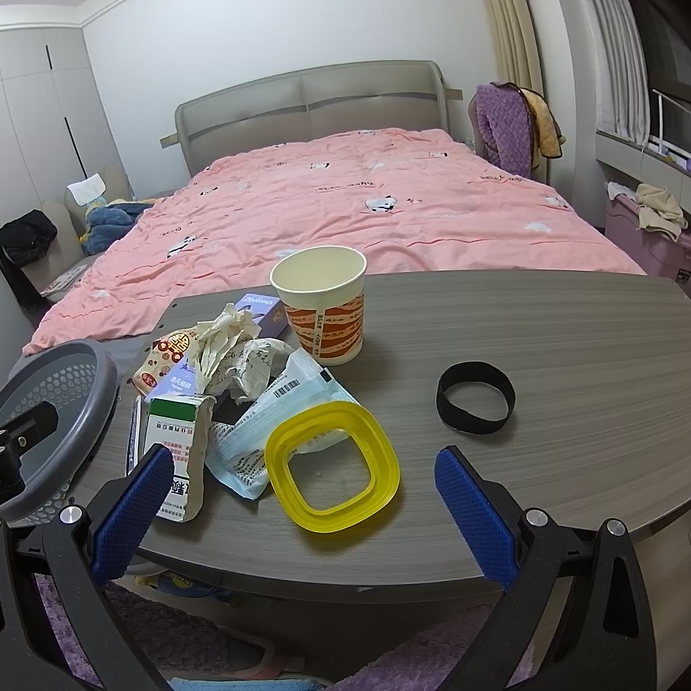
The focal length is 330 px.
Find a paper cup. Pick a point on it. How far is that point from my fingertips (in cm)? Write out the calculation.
Where the fingertips would meet: pixel (307, 445), depth: about 12.9 cm
Paper cup: pixel (318, 320), depth: about 23.5 cm
Forward = object depth - fingertip depth = 23.5 - 12.9 = 10.6 cm
Right of the fingertips: about 0.8 cm
Down from the fingertips: about -6.2 cm
Straight-line distance = sqrt(forward^2 + right^2 + down^2) = sqrt(10.6^2 + 0.8^2 + (-6.2)^2) = 12.3 cm
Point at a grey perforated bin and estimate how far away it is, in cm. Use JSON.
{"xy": [75, 375], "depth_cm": 39.4}
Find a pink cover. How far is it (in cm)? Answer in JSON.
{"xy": [258, 204], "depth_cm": 96.3}
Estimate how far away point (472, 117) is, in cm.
114.7
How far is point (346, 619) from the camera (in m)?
0.541
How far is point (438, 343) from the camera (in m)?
0.268
